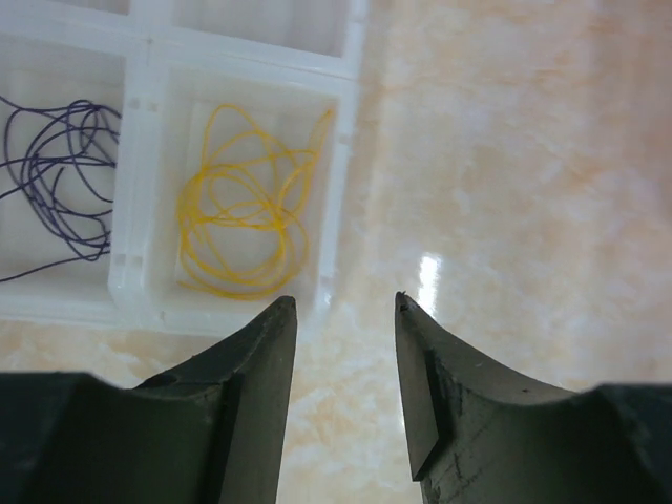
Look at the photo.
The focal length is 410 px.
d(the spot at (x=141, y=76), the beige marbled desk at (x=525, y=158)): 30 cm
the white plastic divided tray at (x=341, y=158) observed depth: 25 cm
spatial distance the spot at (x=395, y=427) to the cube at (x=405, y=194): not in this picture
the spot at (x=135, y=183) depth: 23 cm
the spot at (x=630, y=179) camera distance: 37 cm
